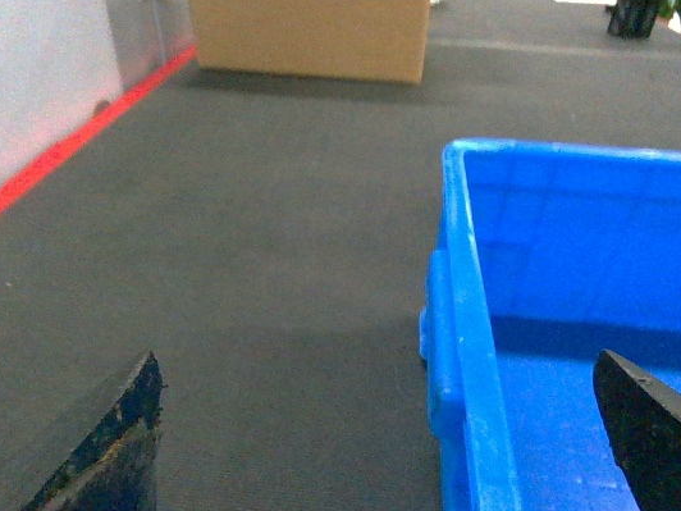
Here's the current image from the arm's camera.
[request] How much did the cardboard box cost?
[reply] I can't tell from a photo.
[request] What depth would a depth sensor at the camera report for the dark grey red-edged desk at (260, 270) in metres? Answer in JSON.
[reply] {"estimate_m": 0.532}
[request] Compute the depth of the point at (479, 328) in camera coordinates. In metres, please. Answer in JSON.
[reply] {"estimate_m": 0.228}
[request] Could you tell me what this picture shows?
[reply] A bright blue open bin sits on a dark grey surface with a red edge, with a brown cardboard box behind it and dark gripper fingers at the lower corners.
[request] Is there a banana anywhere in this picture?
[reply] No, there isn't.
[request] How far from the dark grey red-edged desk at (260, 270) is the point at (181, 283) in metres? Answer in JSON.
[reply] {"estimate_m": 0.079}
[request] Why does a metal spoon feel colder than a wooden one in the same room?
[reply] Metal conducts heat away from your hand faster than wood does.
